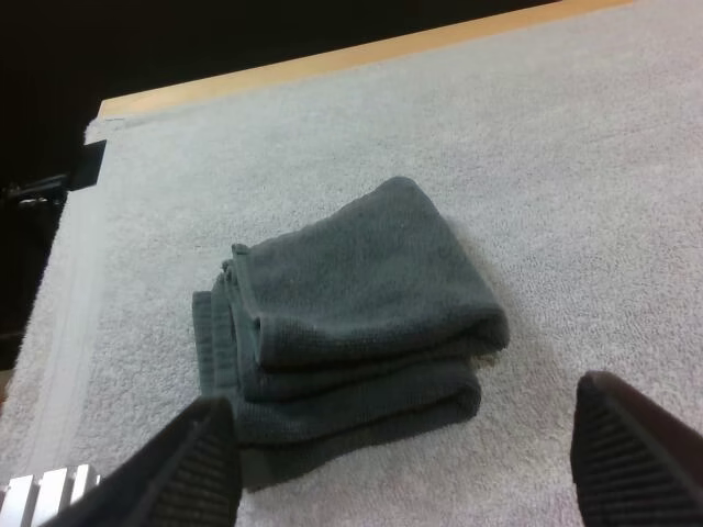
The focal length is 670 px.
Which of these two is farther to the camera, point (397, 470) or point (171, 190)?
point (171, 190)

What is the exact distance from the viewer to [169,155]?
553mm

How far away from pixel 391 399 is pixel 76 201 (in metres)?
0.338

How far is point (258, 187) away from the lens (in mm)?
503

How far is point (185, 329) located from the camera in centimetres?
41.2

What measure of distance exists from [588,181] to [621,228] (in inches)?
1.96

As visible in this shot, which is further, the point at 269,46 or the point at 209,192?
the point at 269,46

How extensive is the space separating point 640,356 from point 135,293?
310mm

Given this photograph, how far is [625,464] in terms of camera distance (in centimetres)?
8.5

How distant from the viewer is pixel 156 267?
0.457 metres

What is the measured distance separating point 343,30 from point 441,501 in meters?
0.516

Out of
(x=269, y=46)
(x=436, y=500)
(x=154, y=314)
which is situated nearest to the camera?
(x=436, y=500)

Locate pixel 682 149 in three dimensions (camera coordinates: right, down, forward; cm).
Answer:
(21.2, -8.4, 45.2)

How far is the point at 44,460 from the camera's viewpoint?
36.2cm

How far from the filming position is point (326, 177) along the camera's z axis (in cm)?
49.8

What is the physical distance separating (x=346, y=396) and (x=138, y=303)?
7.23 inches

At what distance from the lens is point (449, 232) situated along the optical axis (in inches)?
14.42

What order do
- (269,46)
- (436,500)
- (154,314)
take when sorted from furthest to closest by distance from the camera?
(269,46)
(154,314)
(436,500)

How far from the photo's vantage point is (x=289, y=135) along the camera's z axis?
0.545 m

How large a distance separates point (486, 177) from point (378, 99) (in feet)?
0.471

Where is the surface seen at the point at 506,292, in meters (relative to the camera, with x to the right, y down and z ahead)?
(0.082, 0.010, 0.390)

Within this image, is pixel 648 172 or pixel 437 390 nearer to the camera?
pixel 437 390

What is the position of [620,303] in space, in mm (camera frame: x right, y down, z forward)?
(140, 15, 372)
